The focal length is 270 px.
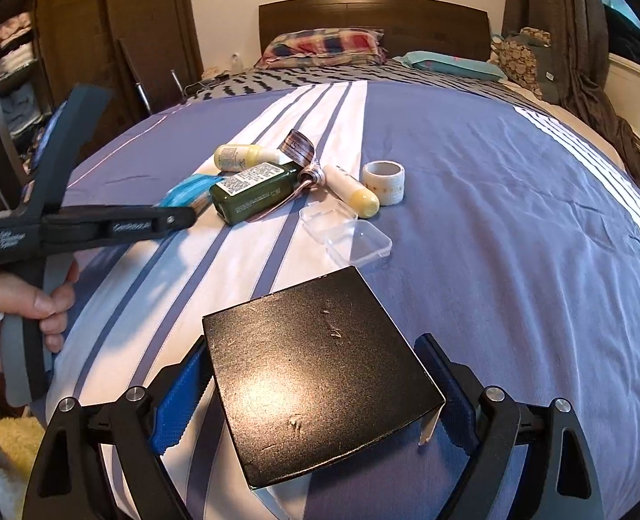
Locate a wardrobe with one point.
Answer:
(26,73)

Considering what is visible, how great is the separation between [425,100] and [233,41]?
176.3 centimetres

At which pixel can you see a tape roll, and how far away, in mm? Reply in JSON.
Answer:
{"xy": [383, 174], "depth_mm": 210}

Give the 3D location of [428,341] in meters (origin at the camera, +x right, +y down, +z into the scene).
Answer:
(0.045, 0.033, 0.102)

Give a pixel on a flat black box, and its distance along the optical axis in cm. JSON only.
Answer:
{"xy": [318, 378], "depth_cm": 8.6}

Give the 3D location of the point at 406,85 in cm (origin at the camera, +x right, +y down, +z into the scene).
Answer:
(24.3, -48.4, 61.7)

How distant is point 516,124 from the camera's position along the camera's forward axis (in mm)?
426

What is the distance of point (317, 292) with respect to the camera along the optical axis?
115mm

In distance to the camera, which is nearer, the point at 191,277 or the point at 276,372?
the point at 276,372

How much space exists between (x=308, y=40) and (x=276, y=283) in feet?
4.888

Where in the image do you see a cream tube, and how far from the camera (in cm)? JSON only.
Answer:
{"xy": [352, 190], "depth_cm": 19.8}

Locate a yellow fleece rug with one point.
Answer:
(13, 436)

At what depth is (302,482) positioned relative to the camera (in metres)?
0.081

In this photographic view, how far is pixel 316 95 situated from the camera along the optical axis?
0.550 meters

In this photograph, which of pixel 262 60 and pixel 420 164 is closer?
pixel 420 164

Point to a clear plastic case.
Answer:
[349, 235]

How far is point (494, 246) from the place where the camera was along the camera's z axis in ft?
0.519

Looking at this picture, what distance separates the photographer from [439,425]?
0.298 feet

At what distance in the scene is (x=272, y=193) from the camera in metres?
0.210

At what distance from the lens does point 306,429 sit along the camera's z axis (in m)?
0.072

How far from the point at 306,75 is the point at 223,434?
119.3cm

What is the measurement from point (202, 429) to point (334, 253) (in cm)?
12.4

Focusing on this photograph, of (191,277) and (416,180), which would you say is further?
(416,180)
